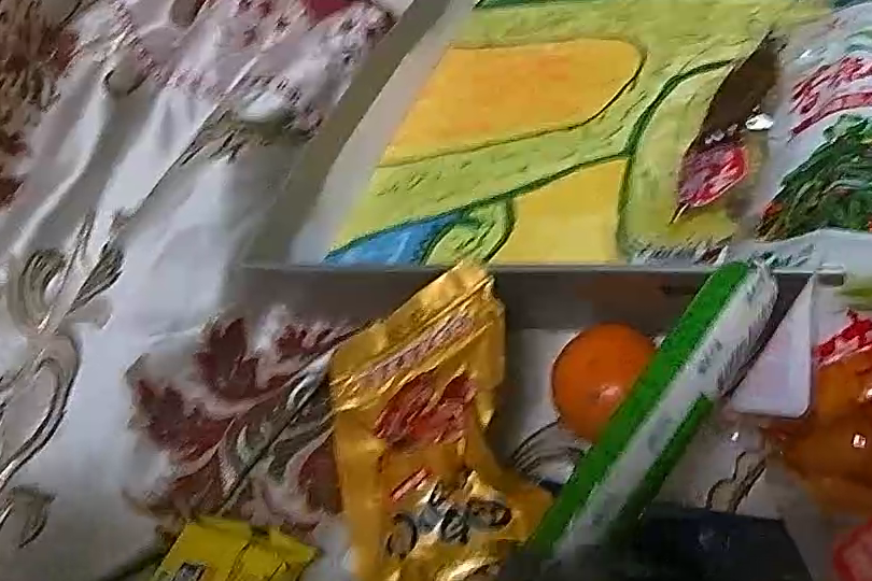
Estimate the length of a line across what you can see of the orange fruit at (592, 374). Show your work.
Physical size ≈ 3.2 cm
Endpoints: (562, 421), (626, 325)
Apparent size = √((626 - 562)² + (421 - 325)²) = 115 px
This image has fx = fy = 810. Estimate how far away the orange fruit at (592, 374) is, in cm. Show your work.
Depth = focal length × physical size / apparent size = 810 × 3.2 / 115 = 22.5 cm
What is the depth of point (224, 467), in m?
0.266
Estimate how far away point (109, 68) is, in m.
0.389
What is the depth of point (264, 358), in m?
0.304
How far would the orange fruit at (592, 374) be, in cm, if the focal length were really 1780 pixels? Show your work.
Depth = focal length × physical size / apparent size = 1780 × 3.2 / 115 = 49.5 cm
